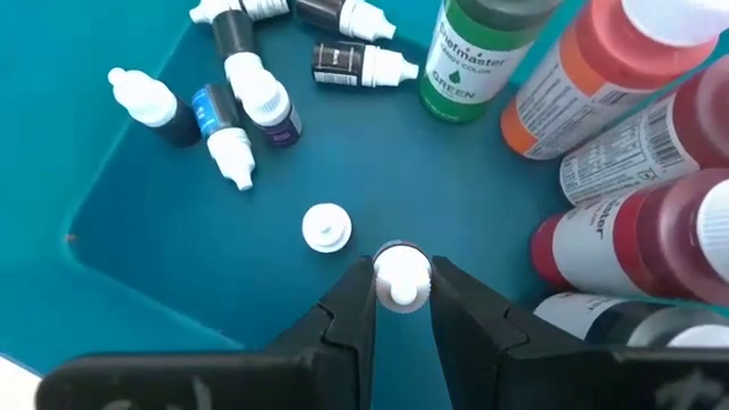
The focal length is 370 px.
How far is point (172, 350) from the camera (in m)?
0.137
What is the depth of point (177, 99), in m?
0.153
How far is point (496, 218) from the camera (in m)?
0.168
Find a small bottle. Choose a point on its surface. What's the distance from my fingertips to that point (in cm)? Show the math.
Where the fingertips would meet: pixel (401, 270), depth ≈ 10.9 cm
Small bottle: pixel (155, 107), depth ≈ 14.4 cm
Ahead = object depth − fingertip depth = 14.4 − 10.9 = 3.5 cm
Right of the fingertips ≈ -9.3 cm
Down from the fingertips ≈ -5.8 cm
Straight-line distance = √(ahead² + right² + down²) = √(3.5² + (-9.3)² + (-5.8)²) = 11.5 cm
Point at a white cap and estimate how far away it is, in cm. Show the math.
Position in the image: (327, 222)
Opposite edges: (302, 227), (352, 227)
Size in pixels = 352 − 302 = 50 px
Real size ≈ 1.8 cm
Depth = focal length × real size ÷ size in pixels = 370 × 1.8 ÷ 50 = 13.3 cm
